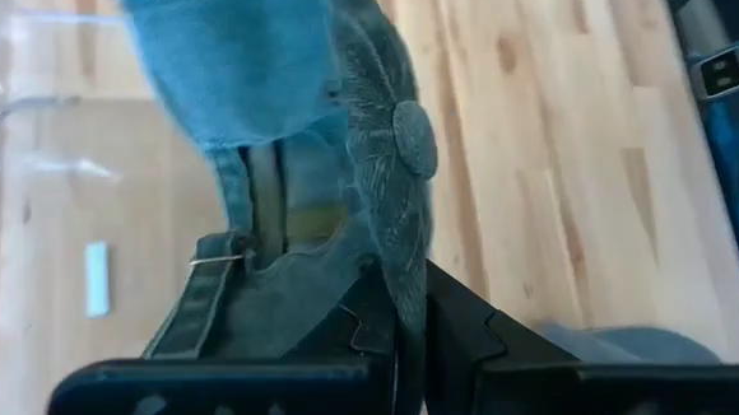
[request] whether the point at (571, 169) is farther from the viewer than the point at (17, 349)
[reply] yes
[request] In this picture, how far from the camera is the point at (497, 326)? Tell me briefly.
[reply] That's 68 mm.
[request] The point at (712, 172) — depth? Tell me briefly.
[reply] Roughly 449 mm from the viewpoint.
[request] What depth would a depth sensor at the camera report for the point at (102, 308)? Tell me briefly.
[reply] Close to 238 mm.
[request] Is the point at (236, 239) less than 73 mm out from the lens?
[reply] no
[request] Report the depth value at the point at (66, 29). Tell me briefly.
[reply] Looks like 267 mm.
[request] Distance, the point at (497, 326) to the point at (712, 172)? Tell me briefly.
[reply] Best guess: 527 mm.
